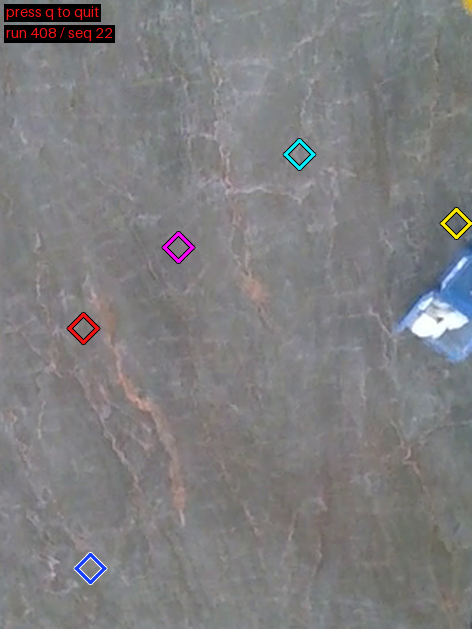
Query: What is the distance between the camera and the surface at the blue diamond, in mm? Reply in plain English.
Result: 519 mm from the camera.
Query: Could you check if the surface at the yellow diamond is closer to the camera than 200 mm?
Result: no
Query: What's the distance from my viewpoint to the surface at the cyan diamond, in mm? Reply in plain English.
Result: It's roughly 399 mm from the lens.
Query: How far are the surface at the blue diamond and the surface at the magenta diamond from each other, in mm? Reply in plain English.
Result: 267 mm or so.
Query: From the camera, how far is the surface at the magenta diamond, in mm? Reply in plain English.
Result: It's about 428 mm away.
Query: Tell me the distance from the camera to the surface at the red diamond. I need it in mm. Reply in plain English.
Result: That's 455 mm.
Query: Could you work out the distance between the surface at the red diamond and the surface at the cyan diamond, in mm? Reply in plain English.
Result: Somewhere around 179 mm.
